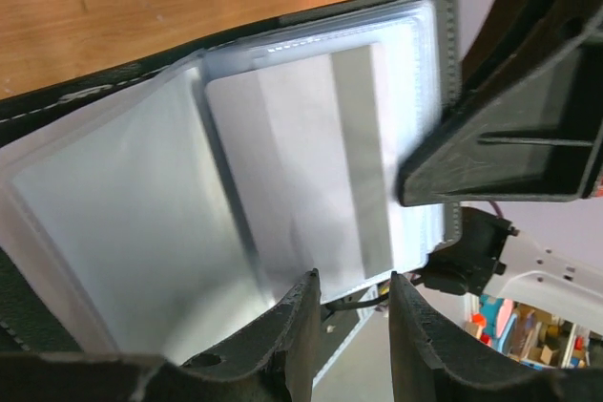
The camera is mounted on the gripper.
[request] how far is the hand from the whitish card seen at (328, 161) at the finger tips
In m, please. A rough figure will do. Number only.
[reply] 0.04
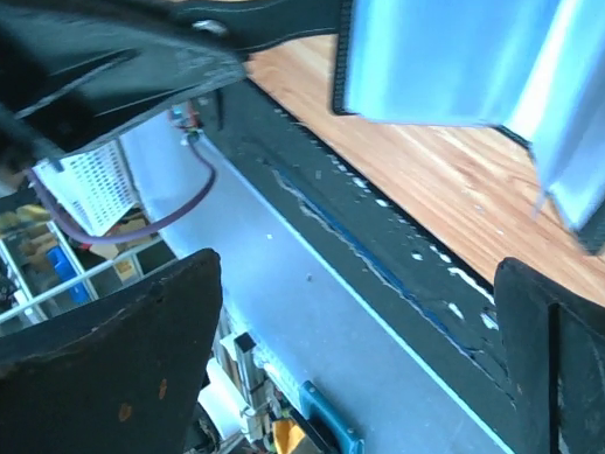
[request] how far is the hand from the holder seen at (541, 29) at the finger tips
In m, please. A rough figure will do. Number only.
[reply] 0.11
